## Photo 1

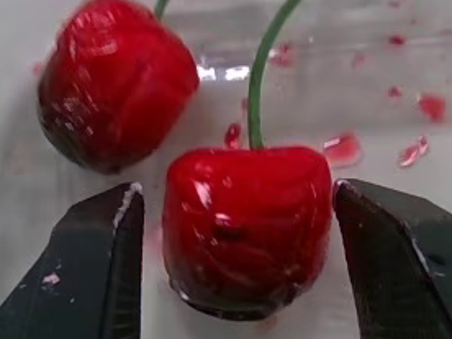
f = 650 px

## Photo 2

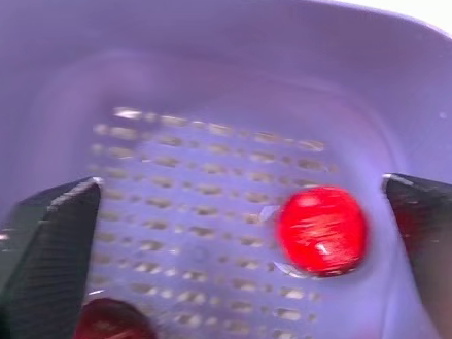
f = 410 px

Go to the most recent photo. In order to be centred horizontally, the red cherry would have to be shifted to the left.
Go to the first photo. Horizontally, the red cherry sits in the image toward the left.
